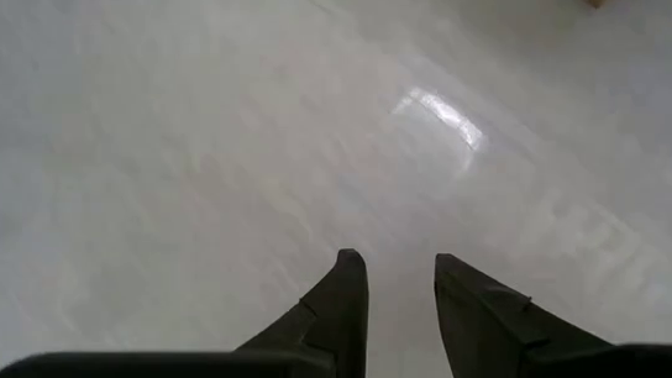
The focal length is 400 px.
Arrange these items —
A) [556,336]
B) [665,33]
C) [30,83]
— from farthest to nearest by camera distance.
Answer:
[30,83] > [665,33] > [556,336]

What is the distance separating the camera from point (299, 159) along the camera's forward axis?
0.189 metres

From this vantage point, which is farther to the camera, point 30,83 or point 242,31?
point 30,83

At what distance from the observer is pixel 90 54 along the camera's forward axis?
0.234m

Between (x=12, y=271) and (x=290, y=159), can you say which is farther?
(x=12, y=271)

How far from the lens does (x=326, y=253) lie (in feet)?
0.594

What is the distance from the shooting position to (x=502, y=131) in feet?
0.538

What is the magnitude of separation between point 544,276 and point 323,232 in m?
0.096

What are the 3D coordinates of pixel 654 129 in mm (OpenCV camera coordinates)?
(126, -24, 147)

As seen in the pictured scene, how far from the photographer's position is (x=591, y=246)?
0.490 feet

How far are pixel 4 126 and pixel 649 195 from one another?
1.098ft

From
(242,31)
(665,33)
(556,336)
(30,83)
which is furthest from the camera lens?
(30,83)

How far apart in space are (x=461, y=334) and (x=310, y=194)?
0.383 feet

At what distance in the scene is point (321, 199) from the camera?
0.184 meters

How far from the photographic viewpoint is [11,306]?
0.752 feet

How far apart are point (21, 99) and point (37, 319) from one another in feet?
0.417

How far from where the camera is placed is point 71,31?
0.240 meters

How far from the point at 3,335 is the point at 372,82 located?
244 mm

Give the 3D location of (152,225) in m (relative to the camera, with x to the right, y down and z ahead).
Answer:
(-0.094, 0.019, 0.209)

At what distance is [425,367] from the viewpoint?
16.2 cm

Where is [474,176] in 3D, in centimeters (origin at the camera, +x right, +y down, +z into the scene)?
(5.9, -0.5, 16.5)

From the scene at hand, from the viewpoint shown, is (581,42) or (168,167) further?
(168,167)
